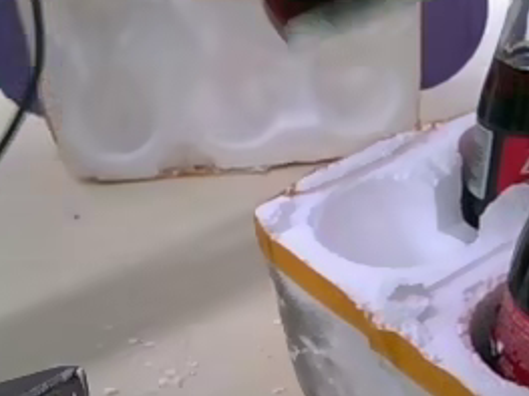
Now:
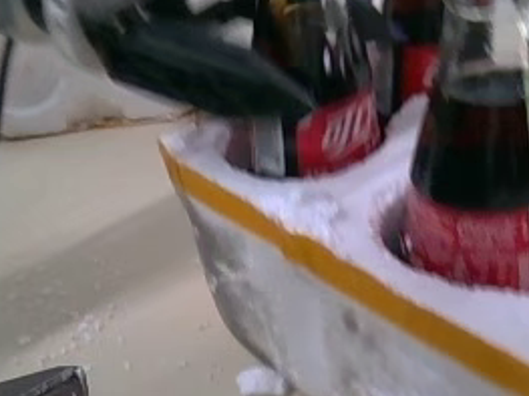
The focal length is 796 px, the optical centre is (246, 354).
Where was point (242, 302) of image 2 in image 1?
[323, 376]
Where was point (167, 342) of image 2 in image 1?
out of view
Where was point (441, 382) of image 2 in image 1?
out of view
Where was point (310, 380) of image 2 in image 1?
out of view
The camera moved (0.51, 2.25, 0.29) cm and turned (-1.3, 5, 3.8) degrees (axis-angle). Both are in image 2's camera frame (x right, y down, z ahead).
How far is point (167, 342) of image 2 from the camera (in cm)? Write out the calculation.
Match in image 1: out of view, so can't triangulate
Estimated depth ≈ 38.9 cm
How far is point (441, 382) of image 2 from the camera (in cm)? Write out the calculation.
Match in image 1: out of view, so can't triangulate
Estimated depth ≈ 24.2 cm
